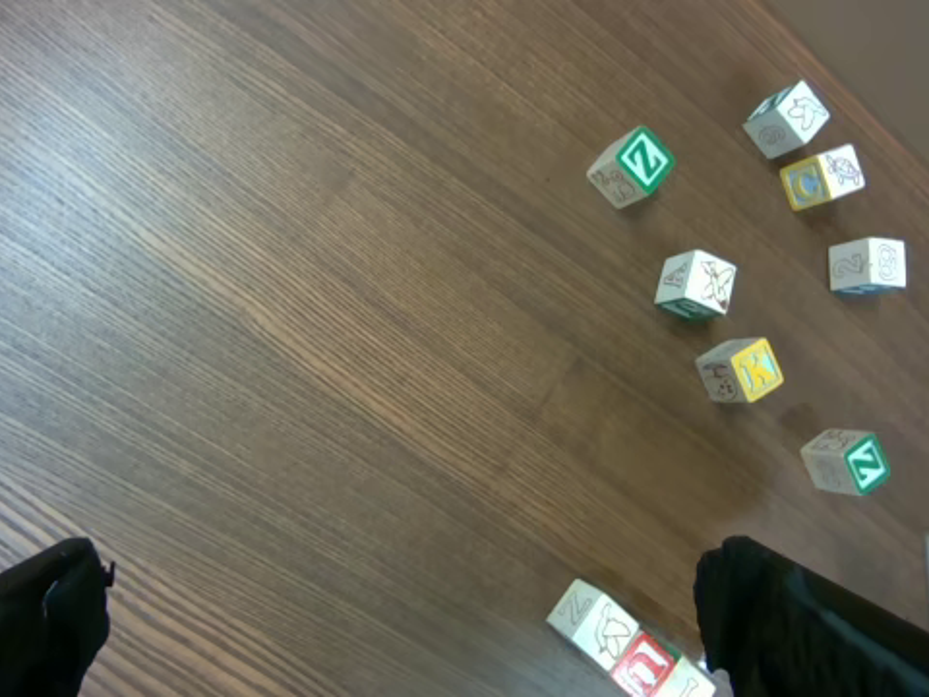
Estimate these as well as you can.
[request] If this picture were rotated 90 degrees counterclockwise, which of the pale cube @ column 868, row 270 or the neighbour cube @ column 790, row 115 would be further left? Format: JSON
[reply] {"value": "the neighbour cube"}
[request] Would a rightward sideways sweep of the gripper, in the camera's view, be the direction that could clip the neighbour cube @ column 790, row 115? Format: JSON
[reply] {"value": "yes"}
